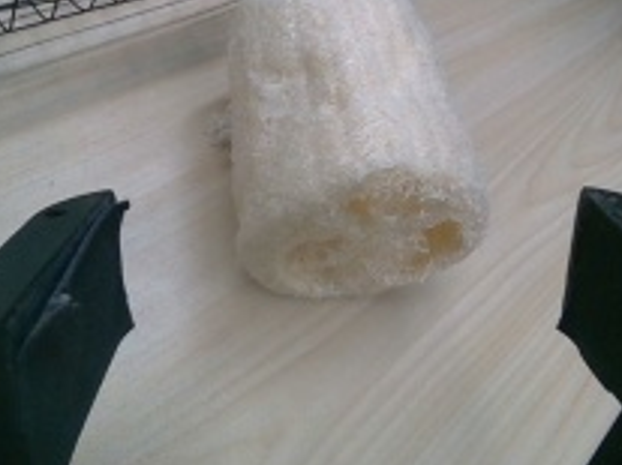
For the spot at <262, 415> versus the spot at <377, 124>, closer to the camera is the spot at <377, 124>.
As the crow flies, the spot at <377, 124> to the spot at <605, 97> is 0.219 m.
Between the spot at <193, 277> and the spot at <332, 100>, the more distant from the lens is the spot at <193, 277>.
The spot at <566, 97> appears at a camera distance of 0.308 m.
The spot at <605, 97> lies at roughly 0.322 m from the camera.
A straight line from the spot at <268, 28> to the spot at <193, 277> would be 0.073 m long.
